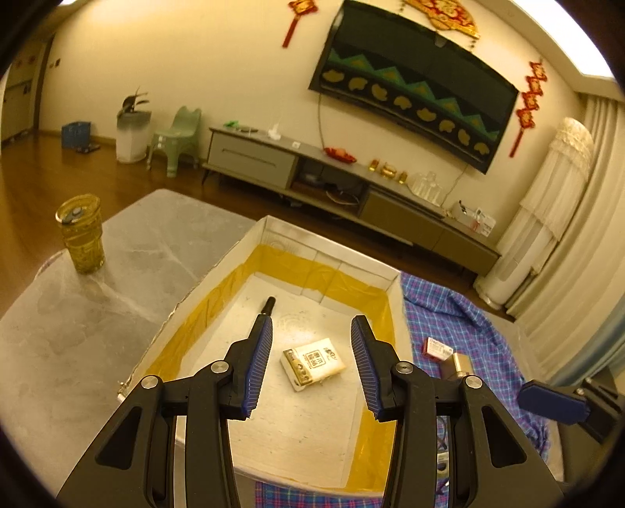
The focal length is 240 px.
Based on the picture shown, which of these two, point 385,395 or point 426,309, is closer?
point 385,395

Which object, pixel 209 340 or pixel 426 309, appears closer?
pixel 209 340

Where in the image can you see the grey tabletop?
(78, 332)

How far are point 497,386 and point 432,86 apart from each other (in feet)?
5.434

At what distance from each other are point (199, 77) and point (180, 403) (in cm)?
214.4

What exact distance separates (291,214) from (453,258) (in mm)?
1202

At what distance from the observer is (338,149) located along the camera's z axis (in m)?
1.564

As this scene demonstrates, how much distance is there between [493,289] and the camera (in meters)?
1.521

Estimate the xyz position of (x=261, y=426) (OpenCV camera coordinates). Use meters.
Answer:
(-0.055, 0.192, 0.226)

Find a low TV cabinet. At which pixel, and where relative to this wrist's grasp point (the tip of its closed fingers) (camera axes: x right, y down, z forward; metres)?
(312, 172), offset (0.024, -0.682, 1.588)

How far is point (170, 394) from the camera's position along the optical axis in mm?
65

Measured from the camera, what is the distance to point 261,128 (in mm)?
1586

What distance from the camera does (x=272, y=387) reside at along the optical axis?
27.1 centimetres

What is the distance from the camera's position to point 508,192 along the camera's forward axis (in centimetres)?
146.3

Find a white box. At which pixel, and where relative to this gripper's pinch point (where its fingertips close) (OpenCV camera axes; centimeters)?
(344, 259), offset (5.2, -3.4, 22.3)

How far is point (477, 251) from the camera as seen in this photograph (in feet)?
4.727

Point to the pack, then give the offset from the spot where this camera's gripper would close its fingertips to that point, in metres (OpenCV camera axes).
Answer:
(312, 363), offset (0.004, 0.099, 0.160)

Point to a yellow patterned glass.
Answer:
[79, 234]

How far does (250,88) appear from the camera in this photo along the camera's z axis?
1410mm

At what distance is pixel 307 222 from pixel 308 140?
61.8cm

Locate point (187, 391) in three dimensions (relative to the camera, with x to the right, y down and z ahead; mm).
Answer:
(-43, 47, 68)
